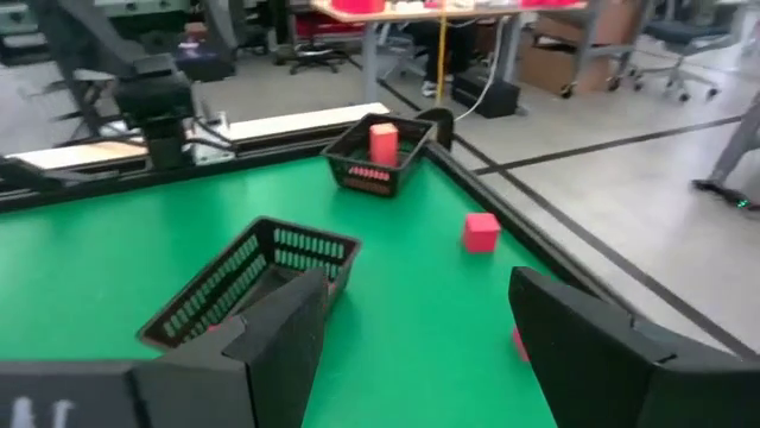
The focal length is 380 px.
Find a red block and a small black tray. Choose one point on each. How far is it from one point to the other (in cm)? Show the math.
Red block: at (481, 225), depth: about 41.0 cm
Small black tray: at (278, 249), depth: about 38.3 cm
Difference in the image plane: about 21.1 cm
Depth difference = 41.0 - 38.3 = 2.7 cm
Distance = sqrt(difference in the image plane^2 + depth difference^2) = sqrt(21.1^2 + 2.7^2) = 21.3 cm
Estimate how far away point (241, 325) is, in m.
0.069
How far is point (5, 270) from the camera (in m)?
0.387
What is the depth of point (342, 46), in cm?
402.8
